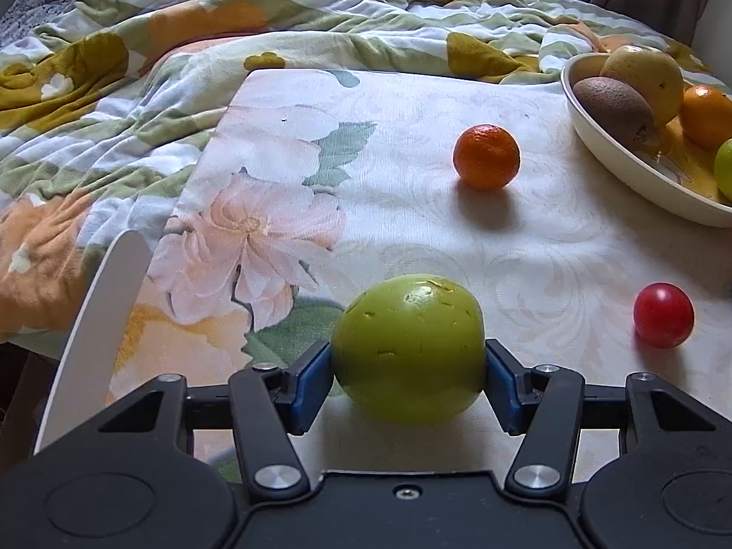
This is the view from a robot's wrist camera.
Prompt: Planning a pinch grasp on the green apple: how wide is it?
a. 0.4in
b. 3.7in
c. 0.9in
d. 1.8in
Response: d

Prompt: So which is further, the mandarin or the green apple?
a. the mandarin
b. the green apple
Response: a

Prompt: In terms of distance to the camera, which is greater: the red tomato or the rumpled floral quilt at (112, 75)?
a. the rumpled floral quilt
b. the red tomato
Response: a

